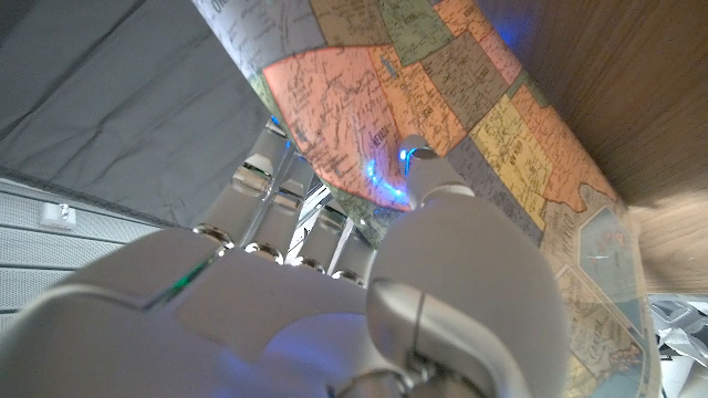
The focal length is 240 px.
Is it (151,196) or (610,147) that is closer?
(610,147)

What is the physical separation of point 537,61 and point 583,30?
0.057 meters

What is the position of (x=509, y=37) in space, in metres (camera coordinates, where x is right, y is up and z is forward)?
(0.190, 0.184, 0.290)

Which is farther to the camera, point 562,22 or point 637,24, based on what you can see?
point 562,22

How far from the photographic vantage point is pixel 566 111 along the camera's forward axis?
0.290 meters

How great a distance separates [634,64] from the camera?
21.0cm

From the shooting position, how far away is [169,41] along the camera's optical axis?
535mm

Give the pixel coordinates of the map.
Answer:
[465, 101]

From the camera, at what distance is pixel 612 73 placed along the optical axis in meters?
0.227

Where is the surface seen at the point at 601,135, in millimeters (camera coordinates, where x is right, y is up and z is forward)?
(282, 72, 274)

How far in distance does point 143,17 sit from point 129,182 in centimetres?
41.9

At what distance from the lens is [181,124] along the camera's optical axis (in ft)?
2.188

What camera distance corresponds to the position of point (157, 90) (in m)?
0.587

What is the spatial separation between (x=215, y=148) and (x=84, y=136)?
0.277 meters

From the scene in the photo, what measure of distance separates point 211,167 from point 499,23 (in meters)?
0.810

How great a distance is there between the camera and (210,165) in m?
0.792

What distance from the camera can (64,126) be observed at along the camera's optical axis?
1.785 feet

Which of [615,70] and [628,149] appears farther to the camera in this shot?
[628,149]
